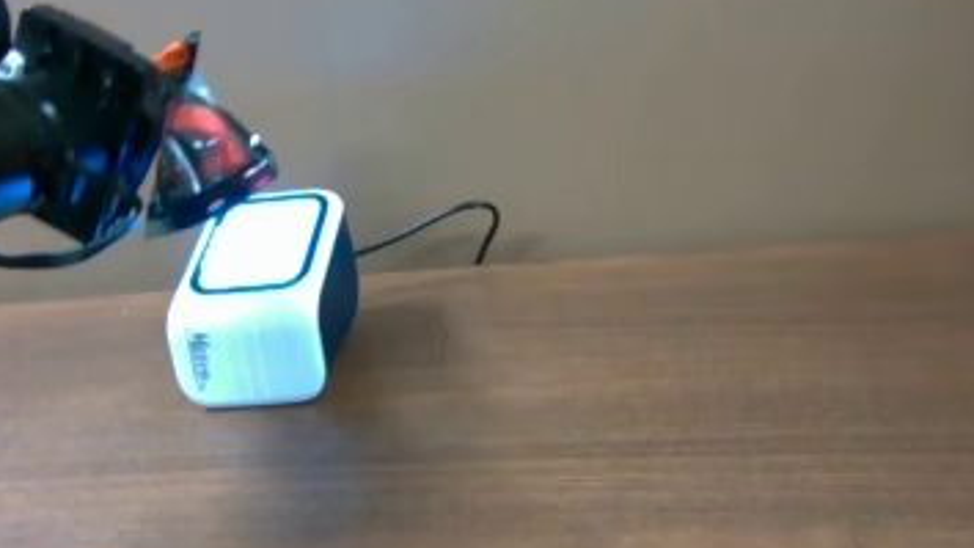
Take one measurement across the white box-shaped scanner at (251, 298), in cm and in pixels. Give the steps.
True size ≈ 10.4 cm
Endpoints: (174, 298), (359, 298)
Size in the image = 359 − 174 = 185 px
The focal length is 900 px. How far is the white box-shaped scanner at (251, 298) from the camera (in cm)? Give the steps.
Distance from the camera = focal length × true size ÷ size in the image = 900 × 10.4 ÷ 185 = 50.6 cm
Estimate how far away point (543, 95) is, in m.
0.610
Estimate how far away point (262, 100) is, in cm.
63.0
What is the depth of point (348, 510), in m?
0.413
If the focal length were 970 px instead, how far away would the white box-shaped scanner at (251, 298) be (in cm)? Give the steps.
Distance from the camera = focal length × true size ÷ size in the image = 970 × 10.4 ÷ 185 = 54.5 cm
